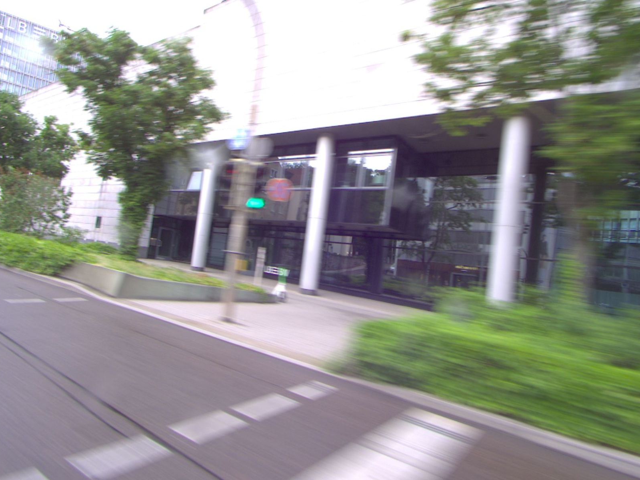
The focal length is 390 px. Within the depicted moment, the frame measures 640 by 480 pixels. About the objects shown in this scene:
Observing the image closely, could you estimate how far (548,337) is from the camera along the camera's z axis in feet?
20.6

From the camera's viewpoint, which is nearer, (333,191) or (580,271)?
(580,271)

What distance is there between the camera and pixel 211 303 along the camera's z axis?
32.7 feet

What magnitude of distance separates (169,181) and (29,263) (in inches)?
234

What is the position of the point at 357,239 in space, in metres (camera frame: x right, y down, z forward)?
(1.80, -0.01, 18.87)

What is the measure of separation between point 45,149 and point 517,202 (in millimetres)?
23212

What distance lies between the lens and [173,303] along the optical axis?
871 centimetres

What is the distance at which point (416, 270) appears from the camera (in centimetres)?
1700

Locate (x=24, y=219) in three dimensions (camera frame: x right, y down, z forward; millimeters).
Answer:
(-12086, -809, 16476)

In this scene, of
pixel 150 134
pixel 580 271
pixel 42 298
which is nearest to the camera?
pixel 580 271

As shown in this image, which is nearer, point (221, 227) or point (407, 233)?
point (407, 233)

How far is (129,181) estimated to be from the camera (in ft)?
45.1

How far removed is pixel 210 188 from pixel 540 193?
15837 millimetres

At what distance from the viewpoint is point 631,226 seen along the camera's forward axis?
41.9 feet

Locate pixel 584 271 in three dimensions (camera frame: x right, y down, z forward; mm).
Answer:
(4588, 527, 6735)

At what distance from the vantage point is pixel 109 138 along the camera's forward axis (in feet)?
42.9

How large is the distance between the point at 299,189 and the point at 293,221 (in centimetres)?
146

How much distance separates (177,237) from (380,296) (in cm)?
1601

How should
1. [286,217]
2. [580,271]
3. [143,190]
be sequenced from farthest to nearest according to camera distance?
1. [286,217]
2. [143,190]
3. [580,271]

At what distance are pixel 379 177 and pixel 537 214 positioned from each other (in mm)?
7077

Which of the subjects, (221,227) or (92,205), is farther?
(92,205)

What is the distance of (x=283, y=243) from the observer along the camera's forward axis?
21767 millimetres

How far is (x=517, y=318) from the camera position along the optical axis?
22.1 feet
